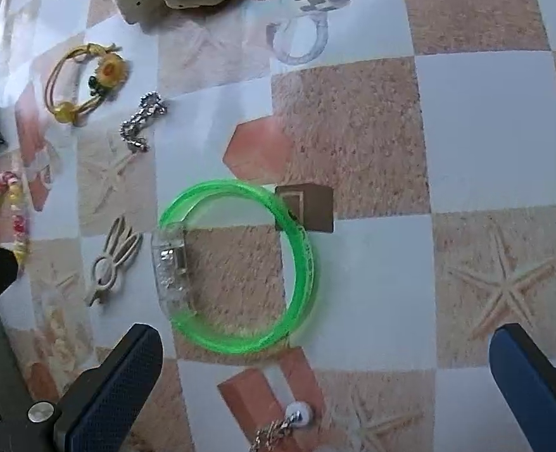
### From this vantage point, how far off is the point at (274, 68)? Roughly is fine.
roughly 17 cm

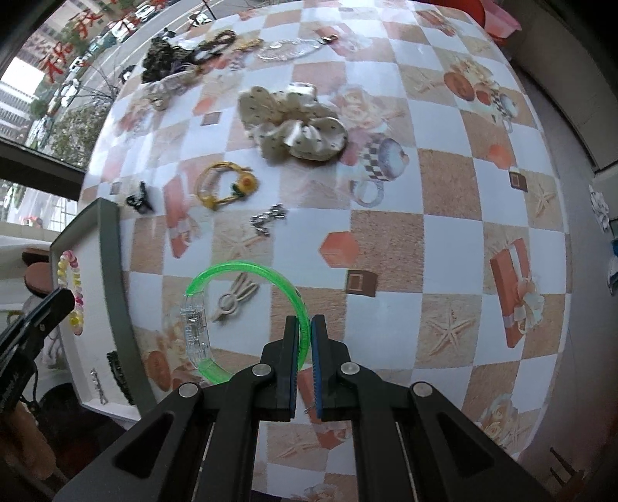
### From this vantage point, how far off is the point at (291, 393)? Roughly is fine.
roughly 7 cm

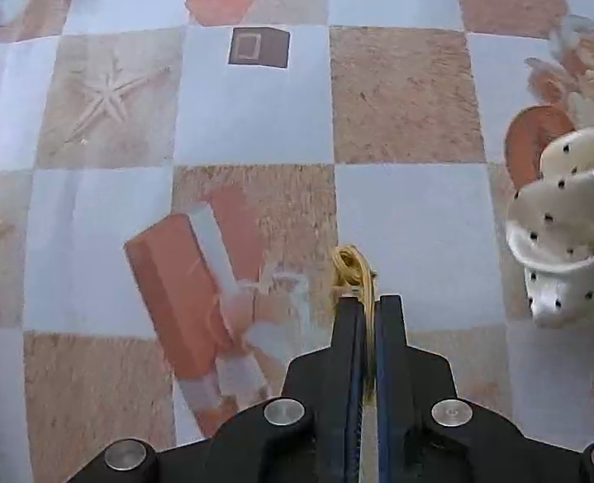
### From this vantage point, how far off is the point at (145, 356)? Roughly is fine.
roughly 18 cm

